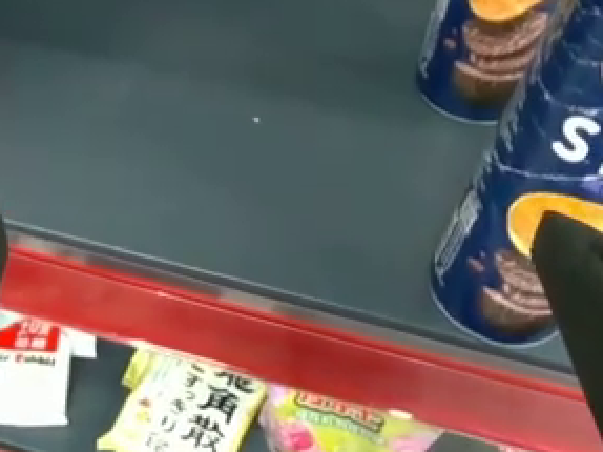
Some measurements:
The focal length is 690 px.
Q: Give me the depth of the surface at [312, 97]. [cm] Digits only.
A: 41.8
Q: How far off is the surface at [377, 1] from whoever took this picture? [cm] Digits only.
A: 48.7
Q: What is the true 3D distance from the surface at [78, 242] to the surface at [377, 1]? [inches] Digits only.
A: 10.8
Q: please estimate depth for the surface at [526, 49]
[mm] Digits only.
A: 375
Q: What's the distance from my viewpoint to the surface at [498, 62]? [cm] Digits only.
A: 38.1
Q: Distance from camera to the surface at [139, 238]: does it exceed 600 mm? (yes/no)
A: no
